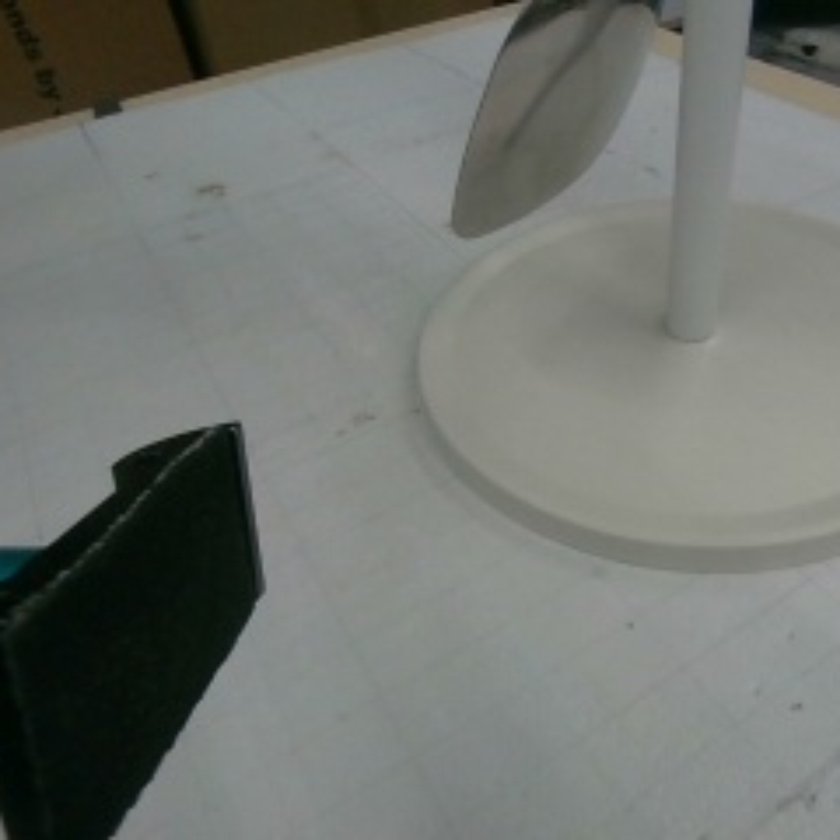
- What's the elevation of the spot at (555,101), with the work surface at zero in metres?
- 0.105 m
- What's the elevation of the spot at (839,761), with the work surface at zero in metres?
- 0.000 m
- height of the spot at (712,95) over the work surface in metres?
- 0.102 m
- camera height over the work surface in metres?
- 0.187 m
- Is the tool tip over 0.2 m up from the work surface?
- no
